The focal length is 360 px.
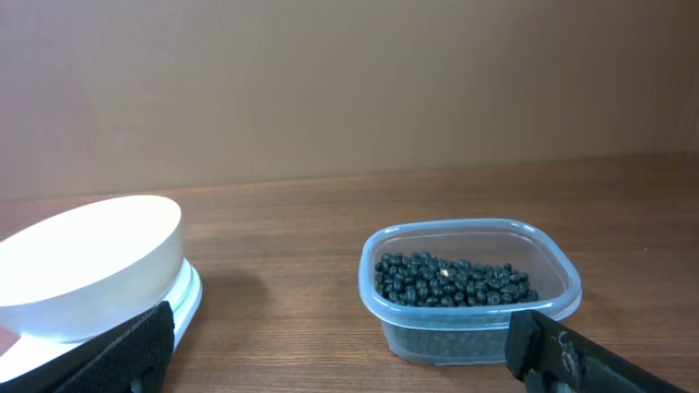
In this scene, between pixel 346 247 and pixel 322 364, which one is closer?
pixel 322 364

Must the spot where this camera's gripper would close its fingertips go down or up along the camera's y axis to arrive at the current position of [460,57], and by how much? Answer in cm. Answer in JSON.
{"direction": "up", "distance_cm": 24.4}

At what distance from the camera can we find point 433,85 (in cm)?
55.3

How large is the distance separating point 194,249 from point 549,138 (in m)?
0.57

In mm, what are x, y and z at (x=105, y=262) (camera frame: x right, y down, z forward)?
(-255, 71, 373)

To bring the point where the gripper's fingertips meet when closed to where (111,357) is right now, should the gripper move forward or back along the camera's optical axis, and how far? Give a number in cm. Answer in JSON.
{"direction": "back", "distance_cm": 2.5}

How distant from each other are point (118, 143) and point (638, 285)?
0.78 metres

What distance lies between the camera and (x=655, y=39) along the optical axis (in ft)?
1.65

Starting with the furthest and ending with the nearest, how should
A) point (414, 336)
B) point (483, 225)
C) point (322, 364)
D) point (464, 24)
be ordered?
1. point (464, 24)
2. point (483, 225)
3. point (322, 364)
4. point (414, 336)

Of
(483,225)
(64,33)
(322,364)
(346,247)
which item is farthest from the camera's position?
(64,33)

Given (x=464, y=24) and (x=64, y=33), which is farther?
(x=64, y=33)

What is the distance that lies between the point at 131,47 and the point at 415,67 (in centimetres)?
44.9

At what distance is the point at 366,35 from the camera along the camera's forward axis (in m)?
0.53

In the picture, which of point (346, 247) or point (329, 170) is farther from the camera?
point (329, 170)

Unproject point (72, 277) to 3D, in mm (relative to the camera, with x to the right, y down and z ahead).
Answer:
(-276, 83, 353)

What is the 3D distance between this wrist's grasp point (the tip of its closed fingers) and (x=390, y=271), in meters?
0.21

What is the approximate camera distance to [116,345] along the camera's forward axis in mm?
71

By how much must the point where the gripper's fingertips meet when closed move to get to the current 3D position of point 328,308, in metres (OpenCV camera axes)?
(-0.017, 0.077, 0.258)

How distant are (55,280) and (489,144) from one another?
60.5cm

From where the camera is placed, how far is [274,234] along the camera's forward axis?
0.48m

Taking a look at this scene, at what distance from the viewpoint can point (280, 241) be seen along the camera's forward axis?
467mm

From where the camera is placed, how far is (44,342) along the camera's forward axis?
0.28 m

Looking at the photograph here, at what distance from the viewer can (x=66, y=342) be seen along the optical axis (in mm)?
272

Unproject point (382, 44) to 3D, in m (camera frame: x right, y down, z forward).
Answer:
(0.055, -0.228, 0.530)

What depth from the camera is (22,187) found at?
0.69 m

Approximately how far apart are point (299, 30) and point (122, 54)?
0.29m

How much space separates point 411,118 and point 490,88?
5.09 inches
